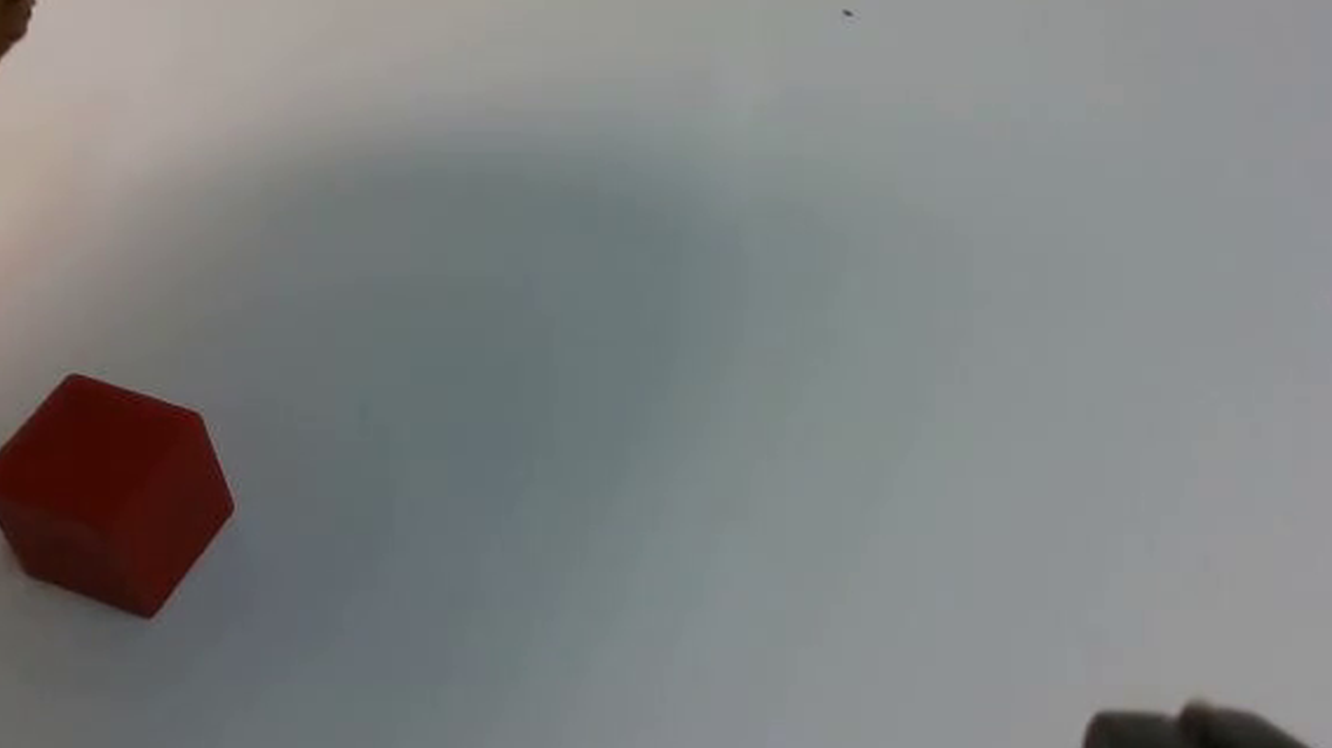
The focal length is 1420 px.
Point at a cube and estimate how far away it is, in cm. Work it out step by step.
Pixel: (109, 491)
Edge pixels: (25, 428), (197, 557)
Span in pixels = sqrt((197 - 25)**2 + (557 - 428)**2) = 215 px
True span ~ 6.7 cm
Distance = focal length * true span / span in pixels = 1420 * 6.7 / 215 = 44.3 cm
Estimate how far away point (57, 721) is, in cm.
43.8
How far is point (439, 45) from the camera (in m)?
0.67
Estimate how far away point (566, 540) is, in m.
0.48
